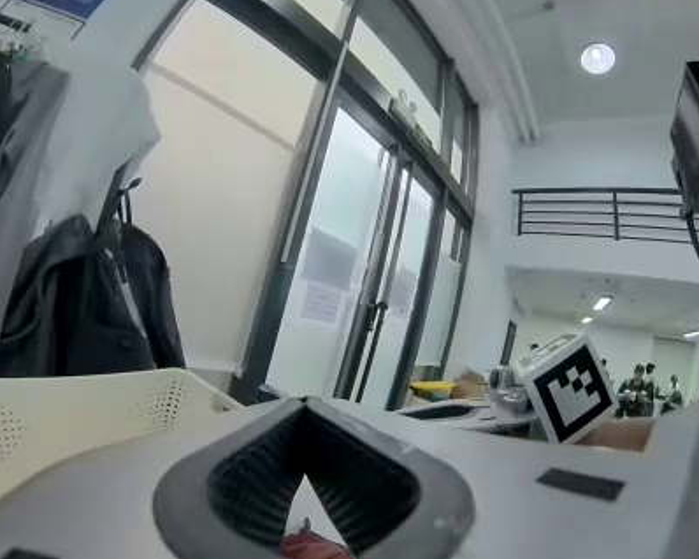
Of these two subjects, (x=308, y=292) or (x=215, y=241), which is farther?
(x=308, y=292)

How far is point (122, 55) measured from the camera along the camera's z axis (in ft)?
1.599

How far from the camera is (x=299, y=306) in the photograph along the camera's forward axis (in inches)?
57.96

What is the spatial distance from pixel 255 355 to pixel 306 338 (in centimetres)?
36.7

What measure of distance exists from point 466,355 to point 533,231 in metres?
2.370

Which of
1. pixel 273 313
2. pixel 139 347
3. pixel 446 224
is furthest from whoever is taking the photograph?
pixel 446 224

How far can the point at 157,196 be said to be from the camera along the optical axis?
2.845 ft

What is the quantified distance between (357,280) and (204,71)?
1.515 m

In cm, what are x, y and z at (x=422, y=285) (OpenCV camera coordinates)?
(68.4, 5.9, 250.5)

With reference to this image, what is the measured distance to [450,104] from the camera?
2.886 m

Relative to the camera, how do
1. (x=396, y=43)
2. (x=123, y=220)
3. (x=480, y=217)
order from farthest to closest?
1. (x=480, y=217)
2. (x=396, y=43)
3. (x=123, y=220)

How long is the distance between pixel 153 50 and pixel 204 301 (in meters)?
1.133

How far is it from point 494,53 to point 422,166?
2427 mm

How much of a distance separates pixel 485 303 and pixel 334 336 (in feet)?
7.495

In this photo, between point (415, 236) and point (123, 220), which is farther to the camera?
point (415, 236)

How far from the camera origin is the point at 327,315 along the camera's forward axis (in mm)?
1651

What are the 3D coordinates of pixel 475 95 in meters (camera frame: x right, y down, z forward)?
(1.983, -2.691, 3.414)

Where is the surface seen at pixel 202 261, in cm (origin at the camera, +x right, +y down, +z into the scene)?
(-64.2, -8.0, 104.8)

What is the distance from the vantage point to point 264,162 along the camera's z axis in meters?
1.221

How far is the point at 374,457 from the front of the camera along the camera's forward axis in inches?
2.68

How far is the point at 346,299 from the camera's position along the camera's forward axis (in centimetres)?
176.5

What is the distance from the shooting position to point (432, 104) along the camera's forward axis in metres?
2.632
